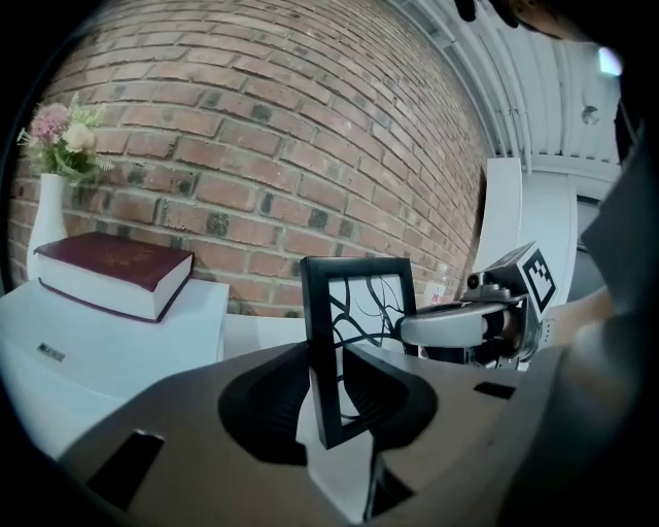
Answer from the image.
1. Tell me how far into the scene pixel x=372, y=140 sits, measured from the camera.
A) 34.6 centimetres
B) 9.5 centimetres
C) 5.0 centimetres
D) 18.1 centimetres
A
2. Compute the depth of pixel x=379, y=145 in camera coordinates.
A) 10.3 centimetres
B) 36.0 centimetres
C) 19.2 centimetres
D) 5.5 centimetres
B
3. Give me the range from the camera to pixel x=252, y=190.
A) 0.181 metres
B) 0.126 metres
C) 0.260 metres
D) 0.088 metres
C
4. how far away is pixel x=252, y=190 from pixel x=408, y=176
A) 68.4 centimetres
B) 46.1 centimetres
B
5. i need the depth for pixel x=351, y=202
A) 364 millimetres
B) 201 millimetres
A
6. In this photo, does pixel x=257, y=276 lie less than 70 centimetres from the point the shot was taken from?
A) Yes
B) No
A
